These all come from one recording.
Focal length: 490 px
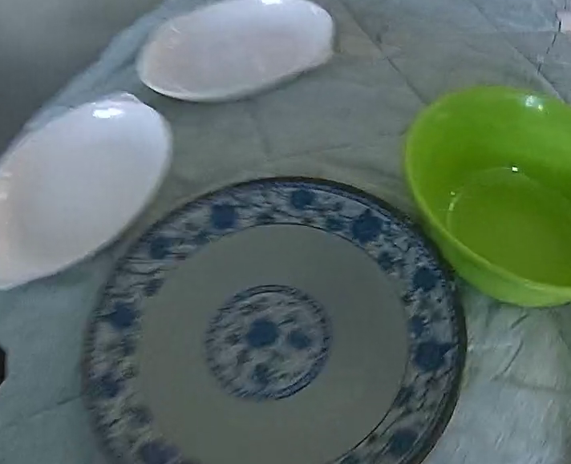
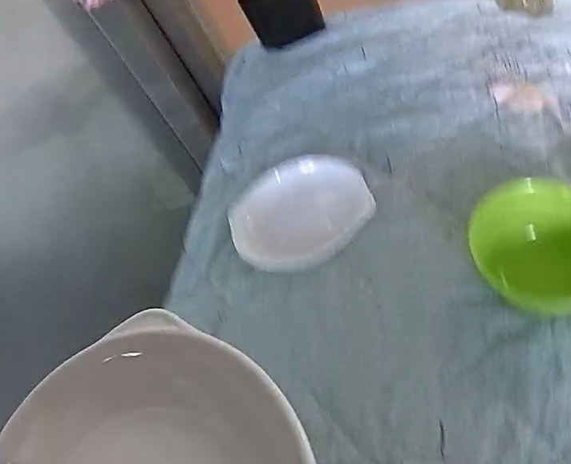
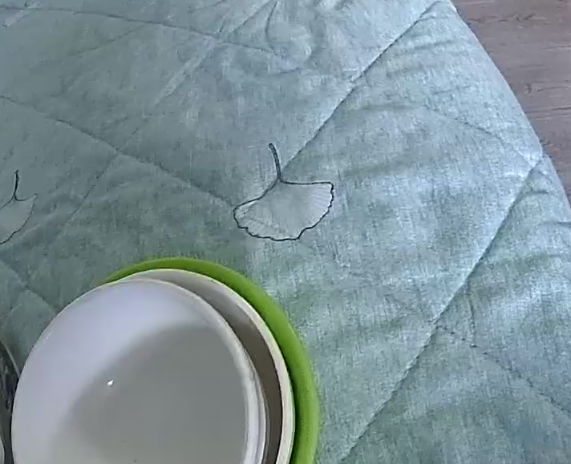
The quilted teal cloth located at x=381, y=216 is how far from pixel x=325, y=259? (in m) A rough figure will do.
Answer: 0.03 m
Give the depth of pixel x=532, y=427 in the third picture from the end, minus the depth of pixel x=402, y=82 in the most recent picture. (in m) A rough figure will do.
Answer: -0.08 m
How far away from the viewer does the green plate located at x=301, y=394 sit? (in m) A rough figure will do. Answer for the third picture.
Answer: 0.16 m
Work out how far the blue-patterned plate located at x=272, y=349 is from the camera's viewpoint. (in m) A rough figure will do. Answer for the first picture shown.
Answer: 0.22 m
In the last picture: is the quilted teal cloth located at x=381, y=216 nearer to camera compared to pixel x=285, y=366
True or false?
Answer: false
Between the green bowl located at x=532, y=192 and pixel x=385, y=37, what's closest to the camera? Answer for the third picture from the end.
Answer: the green bowl located at x=532, y=192
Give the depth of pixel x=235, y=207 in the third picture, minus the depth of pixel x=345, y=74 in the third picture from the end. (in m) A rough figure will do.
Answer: -0.08 m
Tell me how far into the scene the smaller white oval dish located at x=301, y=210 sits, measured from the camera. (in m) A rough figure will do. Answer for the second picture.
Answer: 0.53 m
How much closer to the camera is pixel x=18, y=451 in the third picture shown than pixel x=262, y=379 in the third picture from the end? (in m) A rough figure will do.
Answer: 0.06 m
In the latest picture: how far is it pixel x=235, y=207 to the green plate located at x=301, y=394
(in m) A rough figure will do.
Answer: 0.12 m
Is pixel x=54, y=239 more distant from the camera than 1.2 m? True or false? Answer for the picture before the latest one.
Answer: false
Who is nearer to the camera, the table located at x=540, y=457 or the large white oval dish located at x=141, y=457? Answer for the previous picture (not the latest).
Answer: the large white oval dish
